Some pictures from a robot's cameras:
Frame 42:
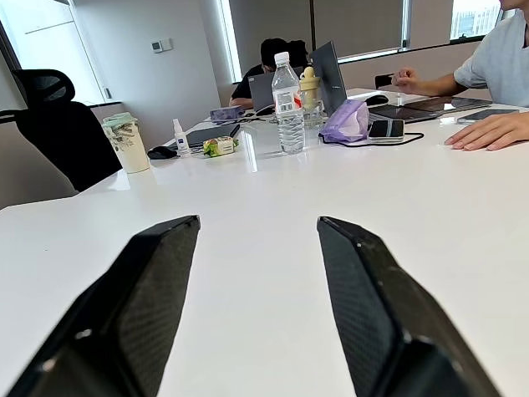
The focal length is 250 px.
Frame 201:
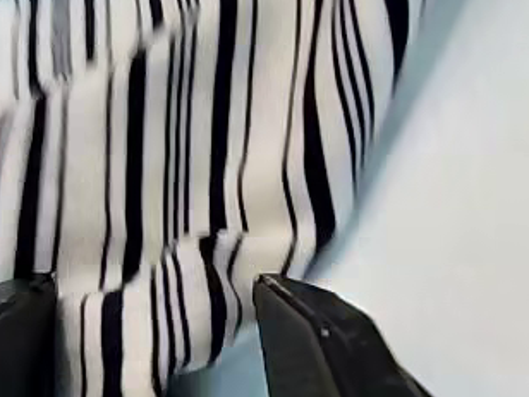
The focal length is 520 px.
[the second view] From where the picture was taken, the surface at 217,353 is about 9.2cm away.
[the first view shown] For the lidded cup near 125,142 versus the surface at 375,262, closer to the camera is the surface at 375,262.
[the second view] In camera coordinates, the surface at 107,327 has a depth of 8.9cm.
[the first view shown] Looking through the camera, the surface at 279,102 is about 58.2cm away.
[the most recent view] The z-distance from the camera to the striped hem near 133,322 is 9.0cm.
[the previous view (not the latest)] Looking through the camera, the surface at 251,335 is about 18.7cm away.
